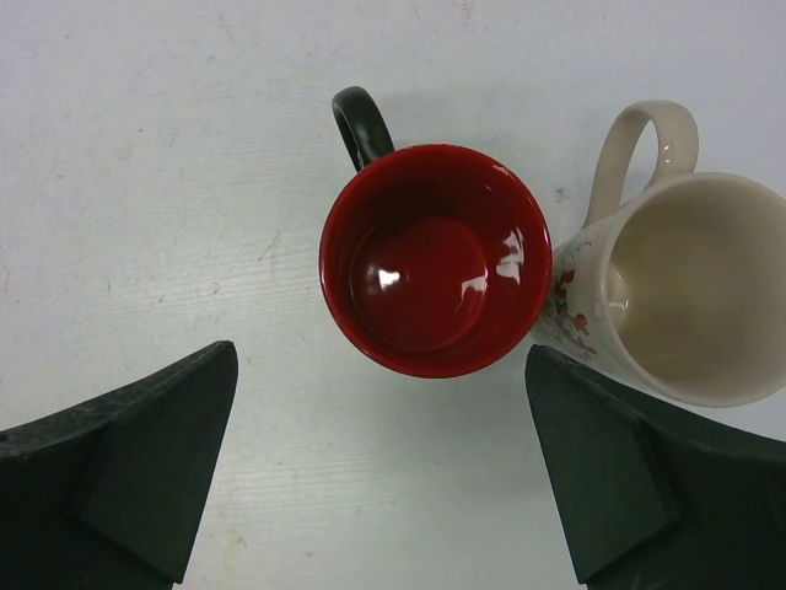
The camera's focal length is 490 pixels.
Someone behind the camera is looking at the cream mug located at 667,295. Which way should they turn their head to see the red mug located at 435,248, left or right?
Left.
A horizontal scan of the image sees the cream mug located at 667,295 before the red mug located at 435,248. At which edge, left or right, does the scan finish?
Left.
